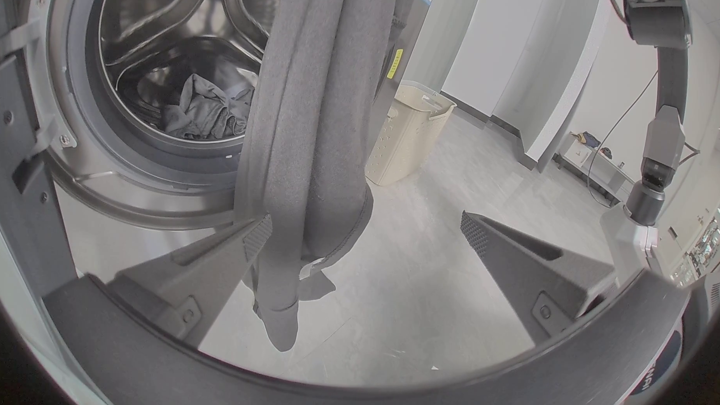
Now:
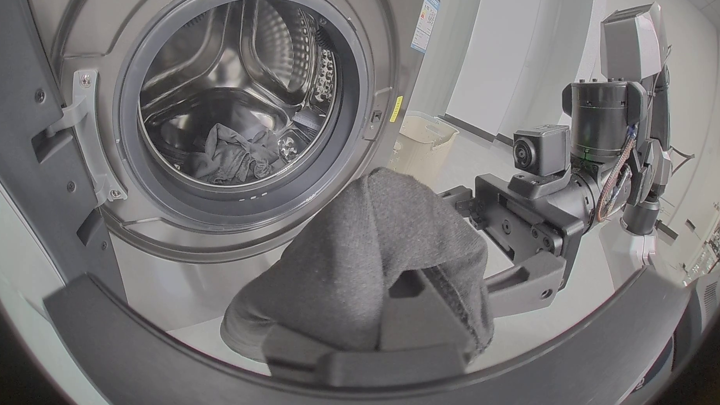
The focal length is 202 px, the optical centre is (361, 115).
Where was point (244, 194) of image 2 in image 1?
[218, 151]
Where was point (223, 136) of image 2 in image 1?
[200, 89]
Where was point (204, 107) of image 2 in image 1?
[184, 60]
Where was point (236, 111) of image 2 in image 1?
[220, 68]
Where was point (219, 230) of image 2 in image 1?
[183, 190]
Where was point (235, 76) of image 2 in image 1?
[219, 26]
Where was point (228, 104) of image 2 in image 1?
[210, 58]
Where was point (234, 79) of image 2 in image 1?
[218, 29]
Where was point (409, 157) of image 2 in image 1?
[403, 126]
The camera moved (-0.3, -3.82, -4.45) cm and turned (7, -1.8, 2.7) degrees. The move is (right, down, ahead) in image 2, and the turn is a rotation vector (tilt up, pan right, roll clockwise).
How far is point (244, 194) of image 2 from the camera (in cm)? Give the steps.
Match in image 1: (218, 151)
Lens distortion: too large to triangulate
Depth: about 30.3 cm
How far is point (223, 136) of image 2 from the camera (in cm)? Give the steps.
Match in image 1: (200, 89)
Lens distortion: too large to triangulate
Depth: about 36.1 cm
